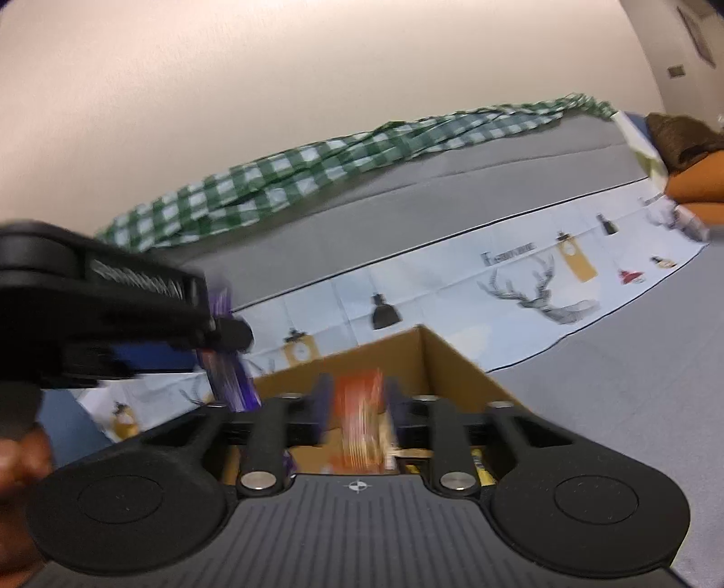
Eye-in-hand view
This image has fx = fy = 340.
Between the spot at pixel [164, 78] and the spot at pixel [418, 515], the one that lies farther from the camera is the spot at pixel [164, 78].
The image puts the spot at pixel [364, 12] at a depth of 27.5 in.
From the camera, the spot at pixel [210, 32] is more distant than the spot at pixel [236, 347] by 18.7 in.
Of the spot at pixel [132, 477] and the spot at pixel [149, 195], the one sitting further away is the spot at pixel [149, 195].
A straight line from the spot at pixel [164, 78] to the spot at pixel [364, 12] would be 23.0 in long.
